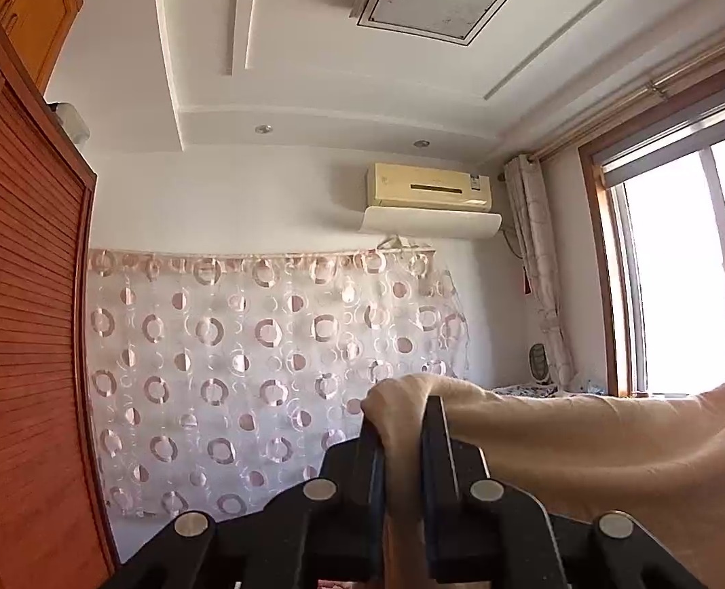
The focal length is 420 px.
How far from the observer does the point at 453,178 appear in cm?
247.9

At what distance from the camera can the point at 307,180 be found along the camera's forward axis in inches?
93.57

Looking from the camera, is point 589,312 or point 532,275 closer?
point 589,312

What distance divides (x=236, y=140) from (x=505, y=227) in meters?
1.798

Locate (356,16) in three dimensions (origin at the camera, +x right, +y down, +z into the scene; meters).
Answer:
(-0.048, -1.073, 1.366)

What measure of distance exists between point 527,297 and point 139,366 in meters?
2.333

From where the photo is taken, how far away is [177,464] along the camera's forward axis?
74.57 inches

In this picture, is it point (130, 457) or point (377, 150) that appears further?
point (377, 150)

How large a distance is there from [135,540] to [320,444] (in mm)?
1212

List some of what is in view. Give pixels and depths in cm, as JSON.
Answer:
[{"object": "soft beige fabric garment", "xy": [653, 463], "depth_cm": 13.1}]

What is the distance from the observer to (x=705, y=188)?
1.466m

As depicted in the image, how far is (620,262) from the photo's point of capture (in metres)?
1.989

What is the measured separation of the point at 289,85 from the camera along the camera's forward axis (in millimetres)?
1871

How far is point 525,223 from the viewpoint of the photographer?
7.962 feet

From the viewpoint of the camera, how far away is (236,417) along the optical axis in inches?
79.92

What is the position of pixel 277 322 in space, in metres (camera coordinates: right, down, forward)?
(-0.449, 0.145, 2.174)

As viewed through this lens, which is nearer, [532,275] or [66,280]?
[66,280]

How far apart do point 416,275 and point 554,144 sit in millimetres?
1196
